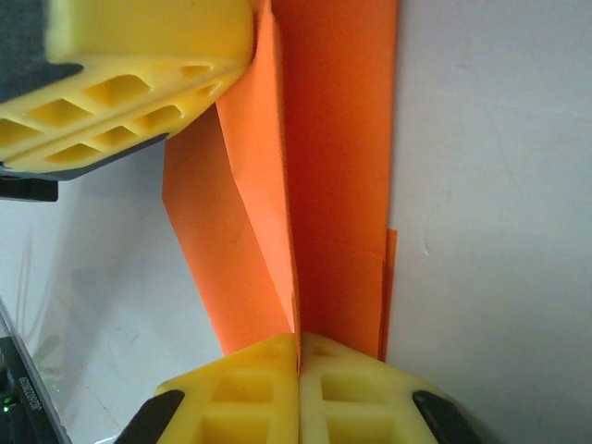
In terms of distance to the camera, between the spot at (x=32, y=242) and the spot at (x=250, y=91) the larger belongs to the spot at (x=32, y=242).
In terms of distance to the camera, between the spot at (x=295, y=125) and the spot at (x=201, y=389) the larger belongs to the spot at (x=295, y=125).
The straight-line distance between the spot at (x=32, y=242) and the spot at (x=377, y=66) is 12.4 in.
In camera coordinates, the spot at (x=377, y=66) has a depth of 3.1 in.
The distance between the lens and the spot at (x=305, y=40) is 3.4 in.
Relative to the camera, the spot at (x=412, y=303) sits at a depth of 3.1 in.
